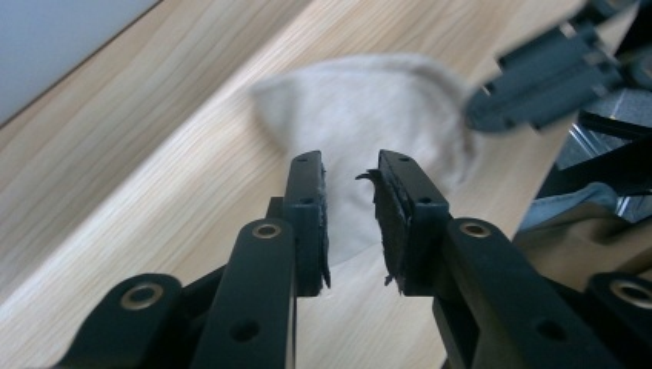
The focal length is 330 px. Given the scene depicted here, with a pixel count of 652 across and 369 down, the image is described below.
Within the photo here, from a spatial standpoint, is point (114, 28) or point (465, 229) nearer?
point (465, 229)

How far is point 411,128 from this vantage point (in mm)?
185

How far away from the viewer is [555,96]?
0.320ft

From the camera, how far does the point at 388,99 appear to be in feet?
0.60

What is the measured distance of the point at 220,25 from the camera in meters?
0.16

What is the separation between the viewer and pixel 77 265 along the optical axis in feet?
0.42

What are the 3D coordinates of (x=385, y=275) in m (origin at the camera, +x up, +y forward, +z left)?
(-0.046, 0.170, -0.030)

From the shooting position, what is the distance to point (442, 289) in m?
0.08

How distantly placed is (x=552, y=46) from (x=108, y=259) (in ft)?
0.56

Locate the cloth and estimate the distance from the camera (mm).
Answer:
[362, 100], 178 mm

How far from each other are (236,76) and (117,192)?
0.239ft

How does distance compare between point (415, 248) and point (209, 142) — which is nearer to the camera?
point (415, 248)

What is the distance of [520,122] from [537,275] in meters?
0.06

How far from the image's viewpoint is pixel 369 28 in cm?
18.5

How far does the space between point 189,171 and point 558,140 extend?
0.758ft

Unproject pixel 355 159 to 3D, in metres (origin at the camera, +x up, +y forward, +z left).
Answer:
(0.013, 0.172, -0.015)

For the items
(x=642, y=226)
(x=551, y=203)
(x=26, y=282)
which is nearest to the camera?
(x=26, y=282)

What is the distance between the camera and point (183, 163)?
145 mm
